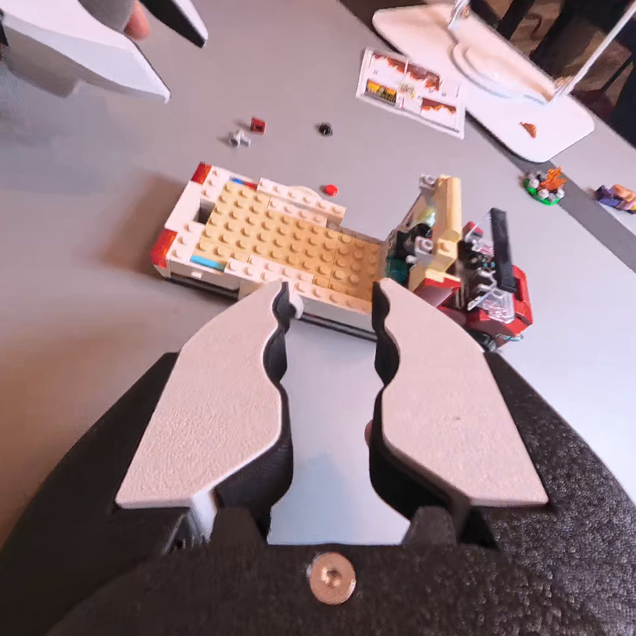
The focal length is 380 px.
Input: Is the surface at [63, 126] less than 9cm from the camera? Return a boolean.
Output: False
Input: dist the surface at [88, 416] to the surface at [63, 126]? Report lengths in cm. Number only.
Output: 16.4
Input: Guess how far the surface at [315, 276] is from the lens. Report lengths in cm. Number only.
Output: 18.7
Input: If you stretched a string from the surface at [634, 233] straight to the surface at [192, 289], how long would it be? Report lengths in cm. Number only.
Output: 36.5
Input: What distance is the surface at [634, 233] from the camera at? Report lengths in cm. Number only.
Output: 32.0
Input: what depth is the surface at [508, 399] at
Report lengths in cm. Number only.
Output: 8.0
Input: How much distance separates the camera from the surface at [197, 416]? Report lengths in cm. Number only.
Output: 7.8
